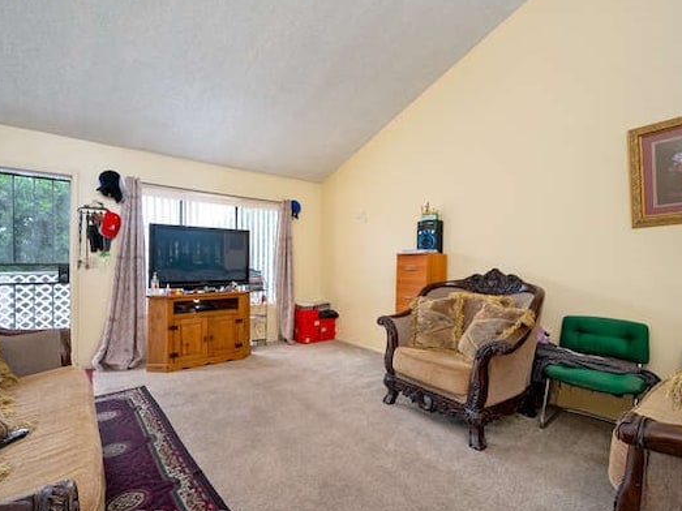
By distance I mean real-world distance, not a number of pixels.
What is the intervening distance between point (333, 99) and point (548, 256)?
2653 millimetres

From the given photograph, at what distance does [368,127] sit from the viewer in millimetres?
4283

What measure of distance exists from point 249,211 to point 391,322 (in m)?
2.94

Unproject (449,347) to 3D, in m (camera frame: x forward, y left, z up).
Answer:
(2.76, -0.90, -0.77)

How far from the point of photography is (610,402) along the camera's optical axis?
257cm

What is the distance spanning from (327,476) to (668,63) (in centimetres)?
346

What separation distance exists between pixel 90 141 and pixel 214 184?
1343 mm

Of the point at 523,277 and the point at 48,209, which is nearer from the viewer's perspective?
the point at 523,277

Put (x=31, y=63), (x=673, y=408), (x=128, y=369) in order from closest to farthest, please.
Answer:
(x=673, y=408) → (x=31, y=63) → (x=128, y=369)

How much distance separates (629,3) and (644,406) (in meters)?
2.79

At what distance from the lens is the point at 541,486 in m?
1.71

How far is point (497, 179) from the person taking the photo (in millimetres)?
3244

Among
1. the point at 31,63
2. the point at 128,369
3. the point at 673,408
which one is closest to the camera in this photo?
the point at 673,408

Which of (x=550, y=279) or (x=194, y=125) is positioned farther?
(x=194, y=125)

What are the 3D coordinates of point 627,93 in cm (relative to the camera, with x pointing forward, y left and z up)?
(249, -211, 119)

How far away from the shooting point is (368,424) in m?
2.38

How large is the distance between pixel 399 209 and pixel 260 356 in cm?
253

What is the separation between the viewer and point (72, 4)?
7.61 feet

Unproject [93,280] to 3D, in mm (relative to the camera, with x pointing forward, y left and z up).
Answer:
(3613, 2707, -281)

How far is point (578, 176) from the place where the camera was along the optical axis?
273 centimetres

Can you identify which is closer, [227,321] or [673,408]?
[673,408]

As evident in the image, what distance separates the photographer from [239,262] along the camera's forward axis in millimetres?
4358

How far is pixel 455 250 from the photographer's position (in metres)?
3.58
